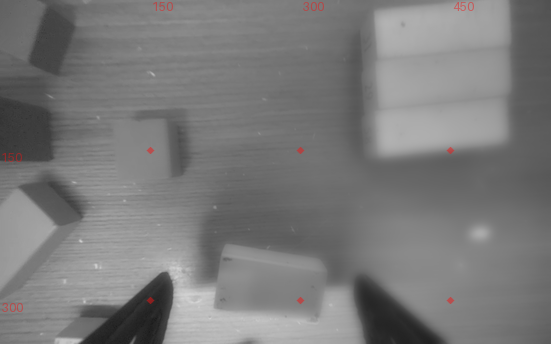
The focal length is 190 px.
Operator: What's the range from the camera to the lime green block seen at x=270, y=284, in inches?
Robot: 4.2 inches
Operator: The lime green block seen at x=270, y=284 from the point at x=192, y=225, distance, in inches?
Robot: 2.2 inches
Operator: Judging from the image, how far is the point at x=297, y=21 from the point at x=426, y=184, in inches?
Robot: 4.8 inches
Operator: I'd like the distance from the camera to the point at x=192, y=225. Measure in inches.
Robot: 4.7 inches
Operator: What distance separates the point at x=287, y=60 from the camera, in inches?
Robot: 4.6 inches
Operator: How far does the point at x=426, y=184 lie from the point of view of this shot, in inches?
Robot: 4.7 inches
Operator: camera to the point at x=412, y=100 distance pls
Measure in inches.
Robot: 4.1 inches
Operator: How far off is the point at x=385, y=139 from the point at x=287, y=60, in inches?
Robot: 2.8 inches
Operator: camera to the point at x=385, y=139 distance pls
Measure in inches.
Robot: 4.1 inches
